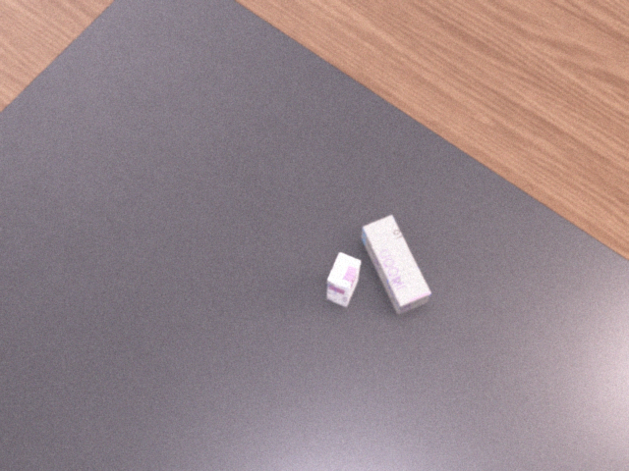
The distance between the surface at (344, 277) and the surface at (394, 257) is 2.5 inches.
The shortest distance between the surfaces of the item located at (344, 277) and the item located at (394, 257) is 0.8 inches.
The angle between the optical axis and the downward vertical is 21 deg.
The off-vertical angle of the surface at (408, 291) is 90 deg.
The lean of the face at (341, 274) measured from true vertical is 90 deg.
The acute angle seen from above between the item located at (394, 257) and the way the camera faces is 22 deg.
